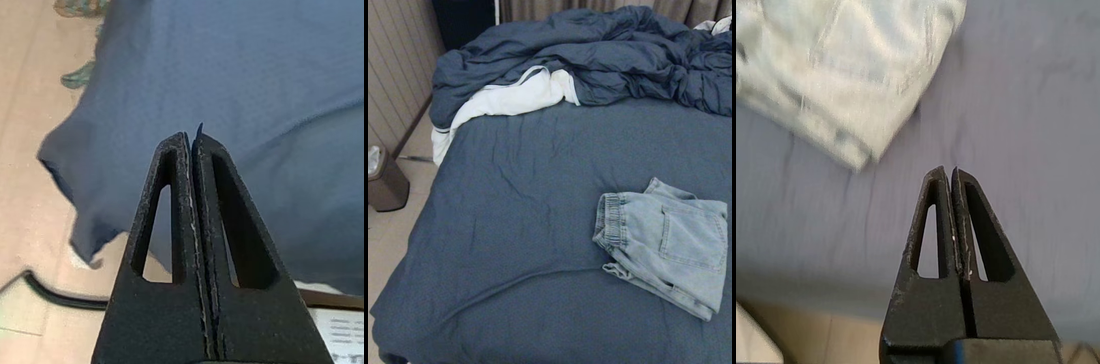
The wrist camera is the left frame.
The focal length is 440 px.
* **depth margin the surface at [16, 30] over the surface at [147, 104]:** 621 millimeters.
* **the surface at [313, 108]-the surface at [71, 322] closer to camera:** The surface at [313, 108].
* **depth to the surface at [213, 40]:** 433 millimeters.
